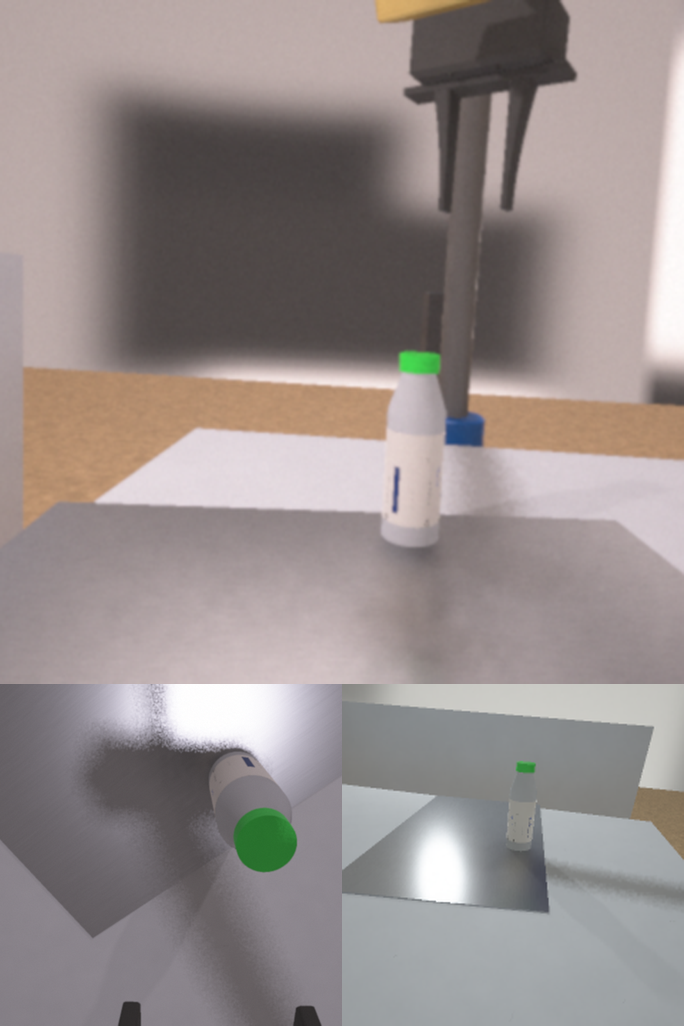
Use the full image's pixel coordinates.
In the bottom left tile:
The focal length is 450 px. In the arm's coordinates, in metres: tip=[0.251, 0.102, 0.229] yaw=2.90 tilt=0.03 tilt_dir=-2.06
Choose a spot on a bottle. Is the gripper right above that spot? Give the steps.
Bottle: at (252, 812)
Where the gripper would land: (197, 794)
Gap right in the picture ~ 0.025 m
Gap up in the picture ~ 0.026 m (measured in the arm's xy plane; from this camera angle, the point appears below the landing spot)
Picture right, in the arm's axes = (cos(yaw), sin(yaw)) = (cos(2.90), sin(2.90)) = (-0.971, 0.239)
Picture up, in the arm's axes = (-sin(yaw), cos(yaw)) = (-0.239, -0.971)
Move = gap right * picture right + gap up * picture up = 0.025 * (-0.971, 0.239) + 0.026 * (-0.239, -0.971) = (-0.030, -0.019) m
Target = tip + move = (0.251, 0.102) + (-0.030, -0.019) = (0.221, 0.083) m
Distance to move = sqrt((-0.030)**2 + (-0.019)**2) = 0.036 m
Lined up (within 0.02 m)? 0.036 >= 0.02, so no
